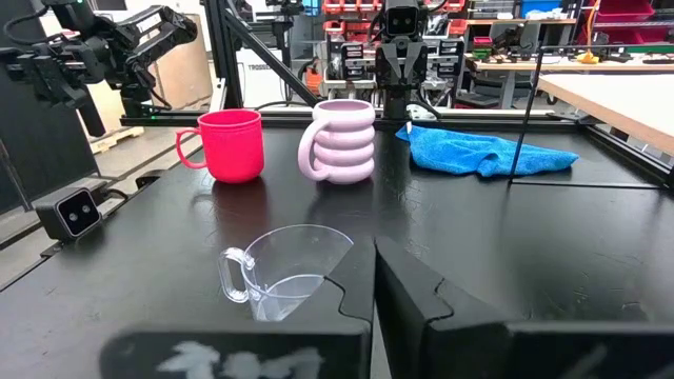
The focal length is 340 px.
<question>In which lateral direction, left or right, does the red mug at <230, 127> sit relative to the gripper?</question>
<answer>From what I can see, left.</answer>
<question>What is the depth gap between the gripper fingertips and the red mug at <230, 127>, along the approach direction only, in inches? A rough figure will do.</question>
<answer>It's 14 in.</answer>
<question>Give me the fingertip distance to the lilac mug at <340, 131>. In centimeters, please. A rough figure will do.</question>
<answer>The lilac mug at <340, 131> is 35 cm away.</answer>
